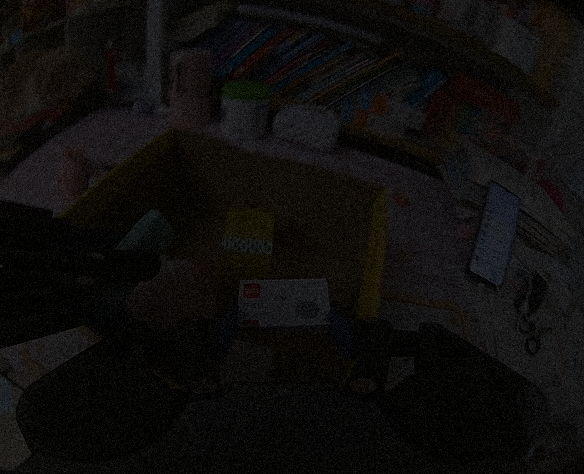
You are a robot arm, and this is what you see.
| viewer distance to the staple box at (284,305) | 0.139 m |
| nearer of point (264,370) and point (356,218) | point (264,370) |
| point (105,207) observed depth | 0.217 m |
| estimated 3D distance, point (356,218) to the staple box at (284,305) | 0.172 m |
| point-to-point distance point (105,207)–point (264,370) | 0.205 m |
